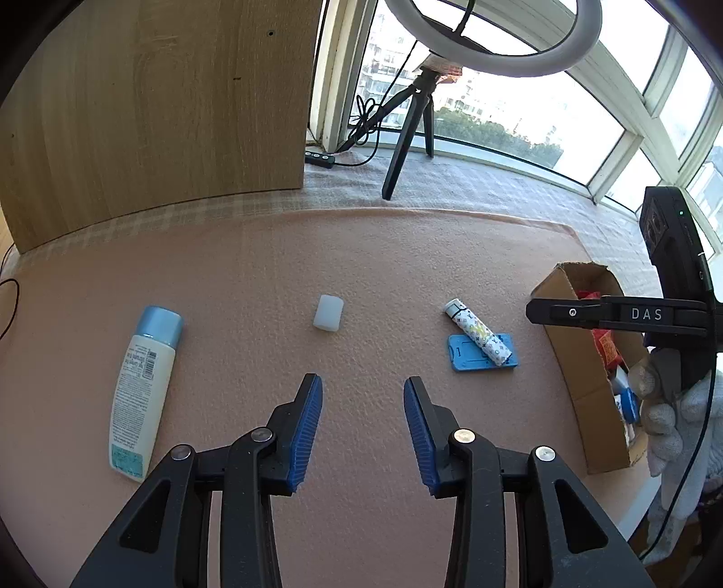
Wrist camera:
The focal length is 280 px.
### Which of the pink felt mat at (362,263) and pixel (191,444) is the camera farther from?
The pink felt mat at (362,263).

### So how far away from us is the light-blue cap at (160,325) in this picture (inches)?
Approx. 7.1 inches.

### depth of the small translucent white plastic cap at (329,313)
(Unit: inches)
Approx. 9.3 inches.

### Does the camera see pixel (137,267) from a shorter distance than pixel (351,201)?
Yes.

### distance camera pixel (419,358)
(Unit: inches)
Approx. 9.6 inches.

